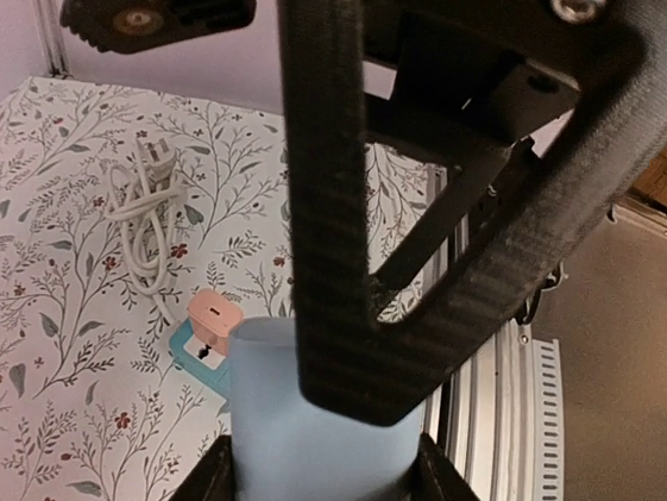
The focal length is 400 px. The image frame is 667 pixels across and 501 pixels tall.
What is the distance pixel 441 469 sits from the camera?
7.5 cm

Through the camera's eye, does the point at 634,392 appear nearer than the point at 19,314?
No

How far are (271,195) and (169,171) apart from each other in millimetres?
121

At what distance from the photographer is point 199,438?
0.29 m

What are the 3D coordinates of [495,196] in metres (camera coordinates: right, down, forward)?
(0.214, -0.070, 0.504)

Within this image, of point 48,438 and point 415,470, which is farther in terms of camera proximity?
point 48,438

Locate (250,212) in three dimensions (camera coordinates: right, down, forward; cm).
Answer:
(-9.2, -4.2, 44.3)

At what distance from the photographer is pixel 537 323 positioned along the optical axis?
42.3cm

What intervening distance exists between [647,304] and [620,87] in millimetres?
629

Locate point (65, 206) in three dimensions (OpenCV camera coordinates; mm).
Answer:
(-311, -51, 399)

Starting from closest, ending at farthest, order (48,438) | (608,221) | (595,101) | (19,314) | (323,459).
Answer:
(595,101) < (323,459) < (48,438) < (19,314) < (608,221)

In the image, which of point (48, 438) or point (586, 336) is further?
point (586, 336)

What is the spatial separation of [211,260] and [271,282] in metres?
0.07

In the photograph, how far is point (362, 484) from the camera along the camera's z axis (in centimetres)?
7.2

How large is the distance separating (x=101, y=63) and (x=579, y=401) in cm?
87.4

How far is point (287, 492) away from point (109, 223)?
1.346 feet

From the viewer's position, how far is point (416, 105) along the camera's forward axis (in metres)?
0.13

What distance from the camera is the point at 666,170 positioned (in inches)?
22.68

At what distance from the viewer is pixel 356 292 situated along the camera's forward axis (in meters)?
0.05

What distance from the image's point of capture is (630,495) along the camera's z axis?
0.31m

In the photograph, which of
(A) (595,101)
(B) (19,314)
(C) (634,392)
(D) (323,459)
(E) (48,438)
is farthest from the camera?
(C) (634,392)

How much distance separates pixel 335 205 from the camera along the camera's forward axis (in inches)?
1.85

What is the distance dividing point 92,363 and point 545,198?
14.68 inches
